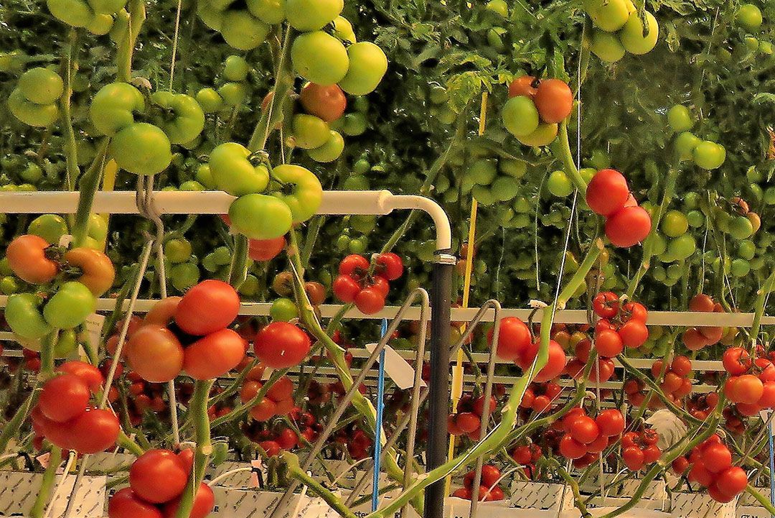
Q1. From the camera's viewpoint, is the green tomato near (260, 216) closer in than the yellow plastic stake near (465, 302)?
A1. yes

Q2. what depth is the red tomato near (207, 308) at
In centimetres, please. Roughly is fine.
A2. 146 centimetres

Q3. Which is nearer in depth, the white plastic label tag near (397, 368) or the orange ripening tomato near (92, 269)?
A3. the orange ripening tomato

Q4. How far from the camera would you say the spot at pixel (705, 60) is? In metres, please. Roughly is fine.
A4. 2.43 metres

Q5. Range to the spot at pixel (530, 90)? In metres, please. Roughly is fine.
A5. 1.94 metres

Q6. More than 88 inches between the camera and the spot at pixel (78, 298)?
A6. no

